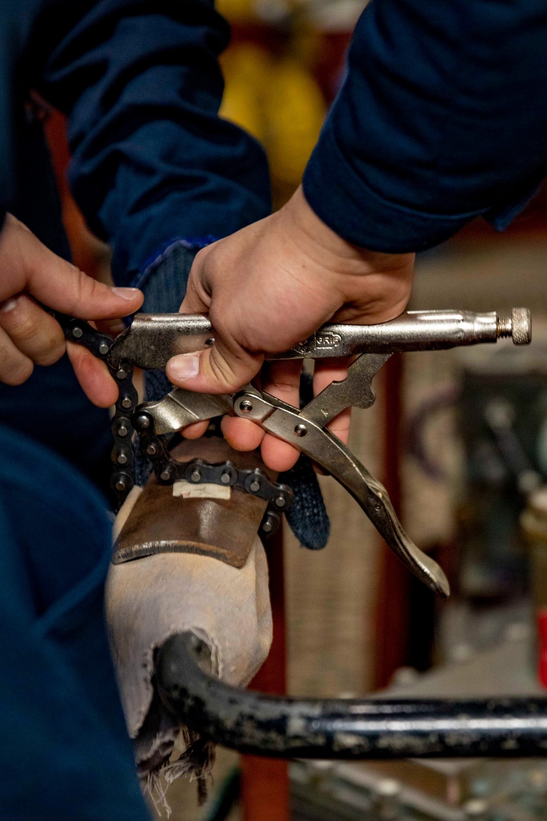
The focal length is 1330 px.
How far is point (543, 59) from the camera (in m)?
0.63
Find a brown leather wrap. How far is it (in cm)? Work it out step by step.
Pixel: (195, 514)
Edge pixels: (114, 550), (276, 476)
Apparent size = √((276 - 114)² + (550 - 476)²) = 178 px
Actual size ≈ 9.7 cm
Distance = focal length · actual size / apparent size = 1330 · 9.7 / 178 = 72.5 cm
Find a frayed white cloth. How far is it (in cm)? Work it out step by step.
Pixel: (182, 610)
Edge pixels: (138, 763), (256, 538)
Apparent size = √((256 - 138)² + (763 - 538)²) = 254 px
Actual size ≈ 12.9 cm
Distance = focal length · actual size / apparent size = 1330 · 12.9 / 254 = 67.5 cm
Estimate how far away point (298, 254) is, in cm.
69.3
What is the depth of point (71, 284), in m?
0.77
